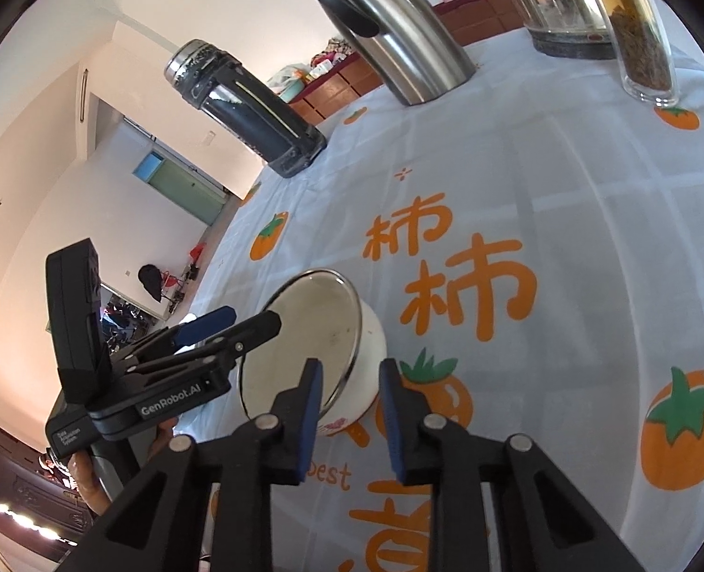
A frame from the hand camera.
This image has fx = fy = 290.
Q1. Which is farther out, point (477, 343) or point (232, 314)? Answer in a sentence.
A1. As for point (477, 343) and point (232, 314), the farther away is point (232, 314).

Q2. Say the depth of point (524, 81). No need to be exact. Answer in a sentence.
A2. From the lens, point (524, 81) is about 0.21 m away.

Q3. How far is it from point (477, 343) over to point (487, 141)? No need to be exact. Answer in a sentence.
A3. The direct distance between point (477, 343) and point (487, 141) works out to 0.18 m.

